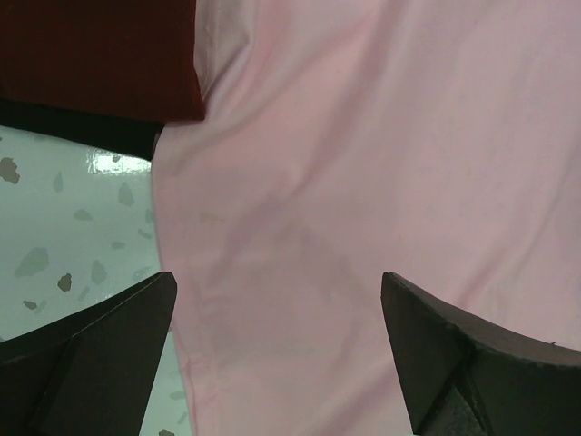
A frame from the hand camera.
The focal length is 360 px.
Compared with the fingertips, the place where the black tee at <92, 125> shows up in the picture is higher.
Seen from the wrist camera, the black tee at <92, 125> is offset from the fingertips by 119 mm to the left.
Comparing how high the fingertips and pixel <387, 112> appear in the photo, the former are lower.
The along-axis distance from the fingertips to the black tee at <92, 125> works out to 110 mm.
